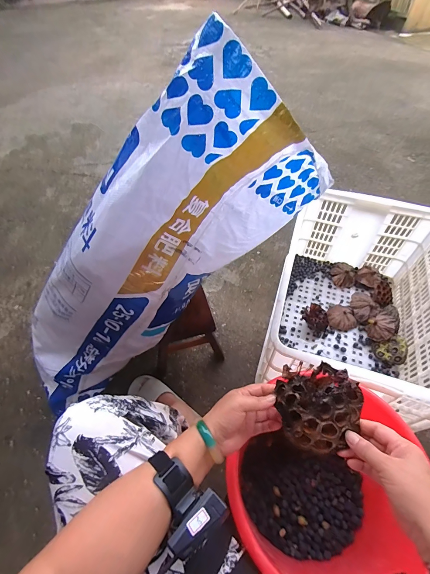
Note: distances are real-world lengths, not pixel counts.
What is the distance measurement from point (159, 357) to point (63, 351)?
0.24 metres

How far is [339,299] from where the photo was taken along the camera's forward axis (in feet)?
3.16

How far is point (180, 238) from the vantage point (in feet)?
1.53

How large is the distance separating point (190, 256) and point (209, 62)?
269mm

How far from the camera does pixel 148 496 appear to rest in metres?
0.31

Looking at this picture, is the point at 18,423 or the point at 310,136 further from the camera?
the point at 310,136

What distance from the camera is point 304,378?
0.38m

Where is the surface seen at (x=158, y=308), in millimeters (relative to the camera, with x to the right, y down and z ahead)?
(-108, 41, 541)

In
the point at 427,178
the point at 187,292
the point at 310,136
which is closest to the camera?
the point at 187,292

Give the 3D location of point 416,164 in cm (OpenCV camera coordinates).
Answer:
(104.1, -63.5, 145.2)

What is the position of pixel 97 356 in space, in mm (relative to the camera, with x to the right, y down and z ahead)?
(-264, 155, 629)

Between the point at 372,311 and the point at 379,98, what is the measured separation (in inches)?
69.16

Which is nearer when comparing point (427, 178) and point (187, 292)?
point (187, 292)

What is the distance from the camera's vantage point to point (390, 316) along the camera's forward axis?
0.83 meters

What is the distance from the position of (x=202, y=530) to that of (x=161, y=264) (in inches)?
14.18

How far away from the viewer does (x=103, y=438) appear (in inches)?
14.09

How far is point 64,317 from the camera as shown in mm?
575

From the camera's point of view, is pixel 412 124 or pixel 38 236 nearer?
pixel 38 236

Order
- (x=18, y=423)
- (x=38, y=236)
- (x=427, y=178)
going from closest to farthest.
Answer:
(x=18, y=423) → (x=38, y=236) → (x=427, y=178)

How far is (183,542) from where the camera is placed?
30.2 centimetres

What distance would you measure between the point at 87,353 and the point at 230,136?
0.54m

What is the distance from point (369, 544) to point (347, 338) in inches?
19.29

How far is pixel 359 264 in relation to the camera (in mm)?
1015
